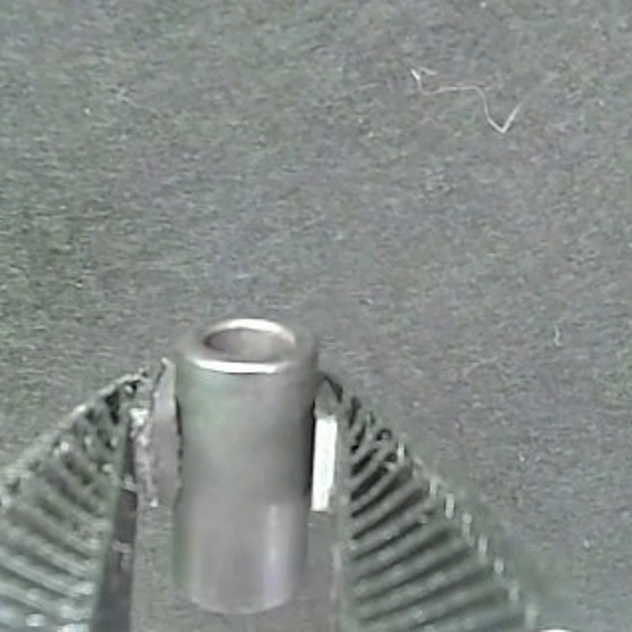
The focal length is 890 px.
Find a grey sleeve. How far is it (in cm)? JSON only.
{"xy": [246, 478], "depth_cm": 12.3}
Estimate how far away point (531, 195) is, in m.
0.182
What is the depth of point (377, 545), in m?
0.098
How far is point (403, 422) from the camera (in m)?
0.197
